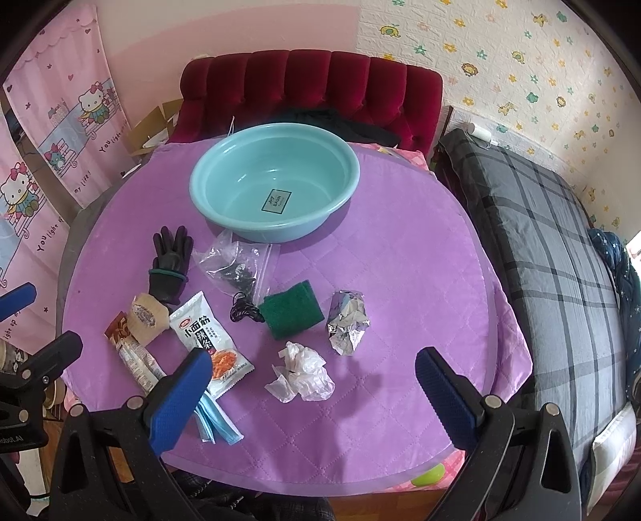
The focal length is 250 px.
### For this photo, is the spot at pixel (382, 116) or the spot at pixel (369, 179) closer to the camera?
The spot at pixel (369, 179)

### For this photo, is the spot at pixel (381, 426) or the spot at pixel (277, 154) closer to the camera?
The spot at pixel (381, 426)

### In three-dimensional space, how far apart are the spot at pixel (107, 263) and the spot at pixel (236, 212), in centimetres?
~29.0 cm

### Give the depth of the spot at pixel (107, 263) relative to the camera. Report lengths in centimetres.
~35.8 cm

### Does the spot at pixel (236, 212) fall at a range of less than 23 cm from the camera?
No

### From this vantage point, how far off is the spot at pixel (289, 254), in centimetres?
~38.8 cm

### Estimate the real-world distance between the spot at pixel (369, 179) and the spot at pixel (382, 116). Report lengths in centimetres.
~70.2 cm

